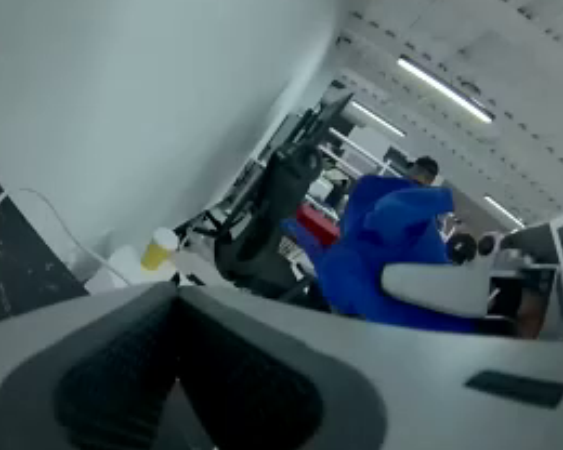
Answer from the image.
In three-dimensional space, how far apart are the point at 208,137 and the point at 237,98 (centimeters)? Roughly 36.4 cm in a straight line.
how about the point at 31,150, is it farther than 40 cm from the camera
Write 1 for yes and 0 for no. 1
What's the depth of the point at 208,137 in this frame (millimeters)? It's 2251 mm away.
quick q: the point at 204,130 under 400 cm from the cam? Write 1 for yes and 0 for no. 1
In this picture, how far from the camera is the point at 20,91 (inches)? 22.5 in, roughly.
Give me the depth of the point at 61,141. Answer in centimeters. About 85.2 cm from the camera.
